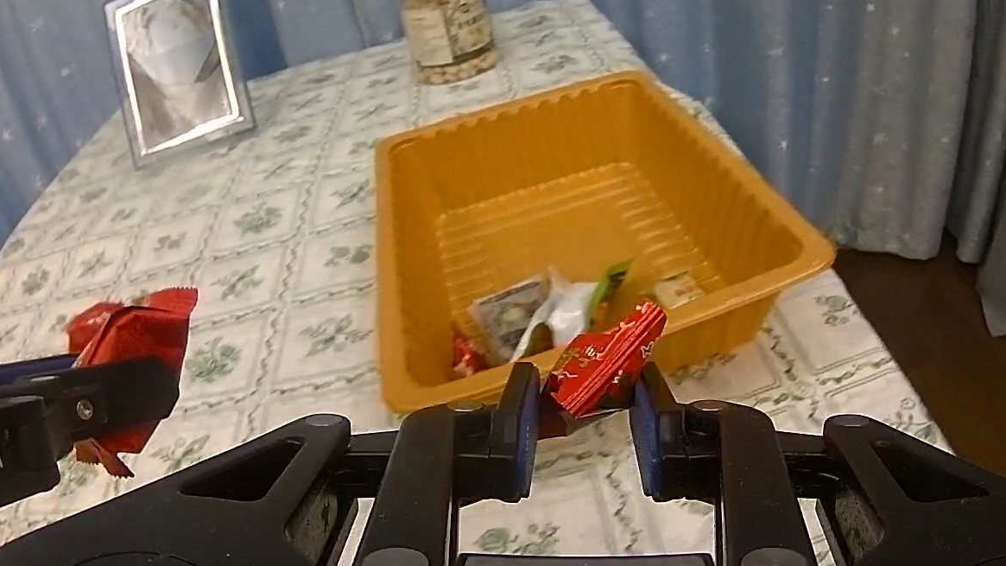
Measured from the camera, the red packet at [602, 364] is 13.1 centimetres away.
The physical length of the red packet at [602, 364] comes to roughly 2.9 centimetres.
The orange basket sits 50.5 centimetres from the camera.
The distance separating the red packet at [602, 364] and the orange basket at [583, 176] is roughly 38.0 centimetres.
